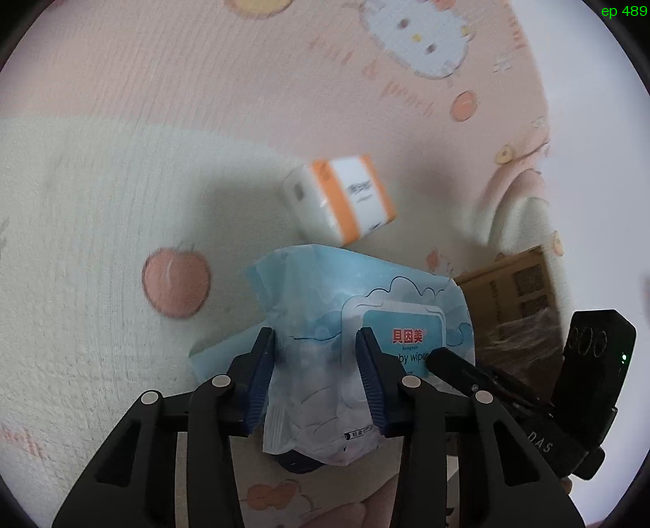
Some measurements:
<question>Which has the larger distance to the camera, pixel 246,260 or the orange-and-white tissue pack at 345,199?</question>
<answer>orange-and-white tissue pack at 345,199</answer>
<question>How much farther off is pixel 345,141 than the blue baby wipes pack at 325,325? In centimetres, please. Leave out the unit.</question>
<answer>18.9</answer>
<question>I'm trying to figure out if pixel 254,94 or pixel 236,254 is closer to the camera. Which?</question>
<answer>pixel 236,254</answer>
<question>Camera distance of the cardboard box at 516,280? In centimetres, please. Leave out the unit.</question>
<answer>20.6</answer>
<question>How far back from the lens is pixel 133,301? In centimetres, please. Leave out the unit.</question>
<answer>13.3</answer>
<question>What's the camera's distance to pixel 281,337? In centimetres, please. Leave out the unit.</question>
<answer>11.3</answer>
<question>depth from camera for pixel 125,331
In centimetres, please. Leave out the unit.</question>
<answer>12.4</answer>
